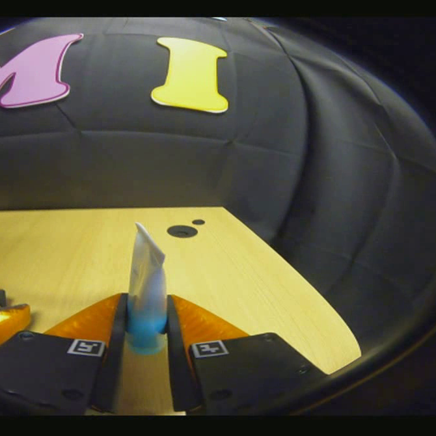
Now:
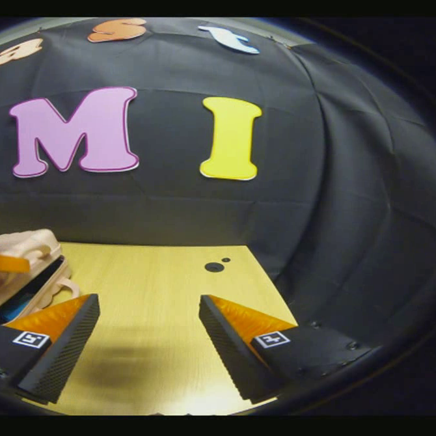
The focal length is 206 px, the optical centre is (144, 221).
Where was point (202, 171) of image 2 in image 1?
[154, 97]
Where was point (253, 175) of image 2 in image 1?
[223, 108]
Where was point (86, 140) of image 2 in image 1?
[13, 78]
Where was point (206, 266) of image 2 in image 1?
[170, 230]
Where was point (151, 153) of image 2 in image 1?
[89, 82]
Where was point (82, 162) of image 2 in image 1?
[3, 99]
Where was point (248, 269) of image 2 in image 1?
[231, 232]
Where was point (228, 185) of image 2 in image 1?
[191, 118]
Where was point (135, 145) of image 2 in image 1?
[68, 75]
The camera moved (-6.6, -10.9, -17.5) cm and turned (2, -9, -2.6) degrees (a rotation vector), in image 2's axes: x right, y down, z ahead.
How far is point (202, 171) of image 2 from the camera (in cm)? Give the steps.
In image 1: (154, 97)
Lens distortion: too large to triangulate
Depth ≈ 52.6 cm
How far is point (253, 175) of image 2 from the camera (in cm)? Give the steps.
In image 1: (223, 108)
Lens distortion: too large to triangulate
Depth ≈ 52.6 cm
